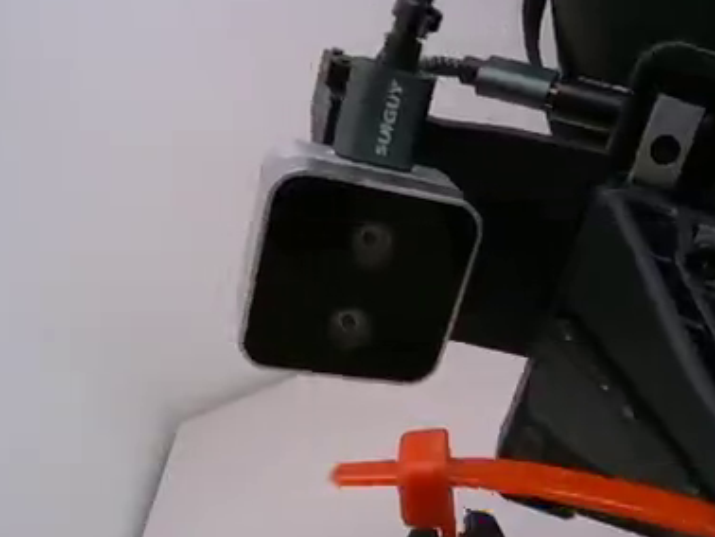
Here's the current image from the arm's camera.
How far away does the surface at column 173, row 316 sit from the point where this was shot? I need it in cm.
96.8 cm
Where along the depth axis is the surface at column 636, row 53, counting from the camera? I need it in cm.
19.8 cm
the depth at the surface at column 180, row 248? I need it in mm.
937 mm
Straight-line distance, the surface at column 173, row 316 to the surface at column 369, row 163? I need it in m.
0.860 m
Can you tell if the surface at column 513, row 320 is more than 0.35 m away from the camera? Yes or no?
no
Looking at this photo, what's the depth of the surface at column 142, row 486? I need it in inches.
34.5 in
